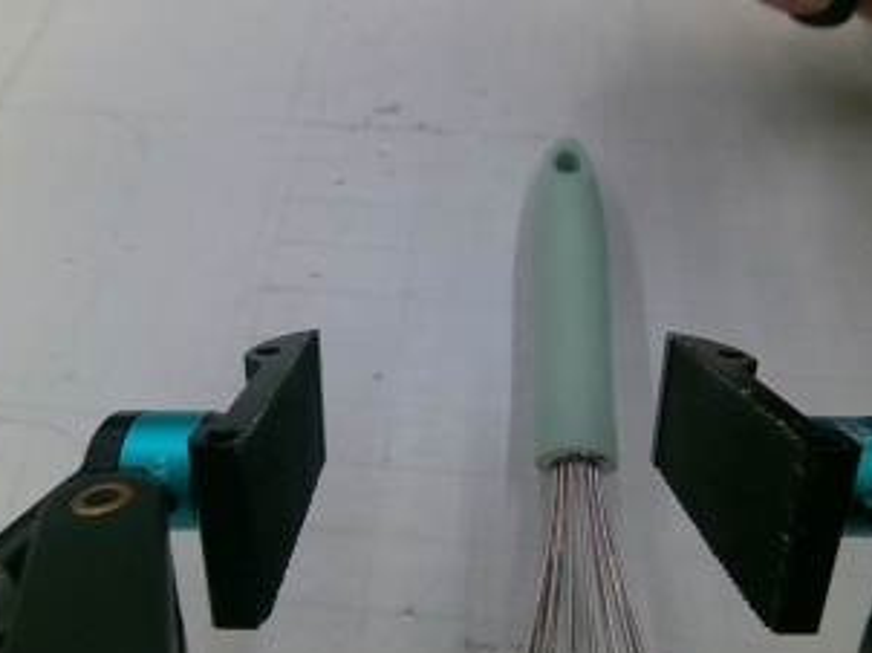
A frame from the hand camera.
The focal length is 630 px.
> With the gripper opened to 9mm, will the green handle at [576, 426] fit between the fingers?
no
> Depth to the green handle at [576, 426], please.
7in
